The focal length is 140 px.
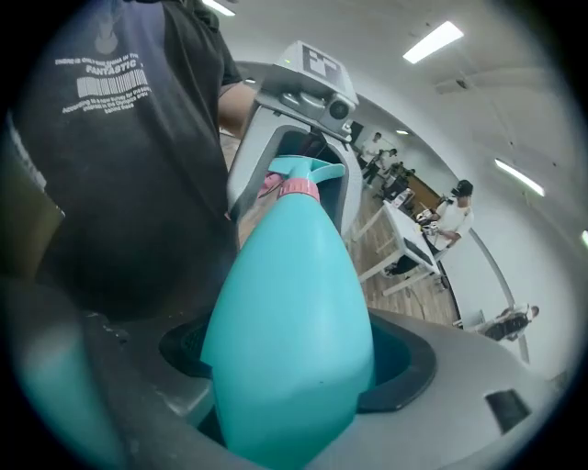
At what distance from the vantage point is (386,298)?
1.67 metres

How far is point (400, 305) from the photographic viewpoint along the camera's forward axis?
1.67 meters

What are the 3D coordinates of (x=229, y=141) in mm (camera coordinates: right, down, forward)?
(-1741, -2589, 3250)

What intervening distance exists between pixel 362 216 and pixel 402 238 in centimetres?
198.5

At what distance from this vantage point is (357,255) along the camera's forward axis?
205.5cm

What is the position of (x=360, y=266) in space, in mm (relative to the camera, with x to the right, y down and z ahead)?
(1022, 476, 1918)

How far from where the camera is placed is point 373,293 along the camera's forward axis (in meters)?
1.66

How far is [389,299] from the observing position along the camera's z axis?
1.67 metres

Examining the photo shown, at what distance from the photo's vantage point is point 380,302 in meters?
1.59

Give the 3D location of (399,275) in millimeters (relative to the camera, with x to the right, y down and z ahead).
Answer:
(1949, 748, 2106)

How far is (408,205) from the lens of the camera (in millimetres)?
5337

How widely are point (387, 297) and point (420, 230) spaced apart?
3.402ft

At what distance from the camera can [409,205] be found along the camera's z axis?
5.29 meters

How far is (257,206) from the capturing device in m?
1.97

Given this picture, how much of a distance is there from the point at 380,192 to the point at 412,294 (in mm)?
3933
